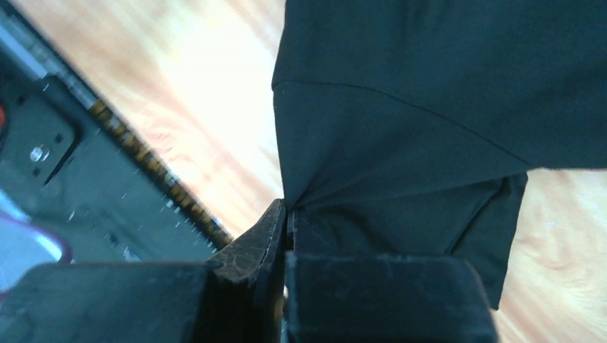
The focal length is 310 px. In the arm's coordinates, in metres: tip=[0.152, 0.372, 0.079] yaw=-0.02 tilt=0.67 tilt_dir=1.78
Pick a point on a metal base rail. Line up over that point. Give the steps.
Metal base rail: at (71, 164)
Going straight down, the gripper lands at: (296, 193)
Gap right in the picture ~ -0.197 m
Gap up in the picture ~ 0.000 m
Picture right, in the arm's axes = (cos(yaw), sin(yaw)) = (cos(-0.02), sin(-0.02)) = (1.000, -0.020)
Picture up, in the arm's axes = (-sin(yaw), cos(yaw)) = (0.020, 1.000)
Move = gap right * picture right + gap up * picture up = -0.197 * (1.000, -0.020) + 0.000 * (0.020, 1.000) = (-0.197, 0.004) m
Target = tip + move = (0.152, 0.372) + (-0.197, 0.004) = (-0.045, 0.376) m
Length of the move = sqrt((-0.197)**2 + 0.004**2) = 0.197 m
Lined up to begin with (within 0.02 m)? 0.197 >= 0.02, so no
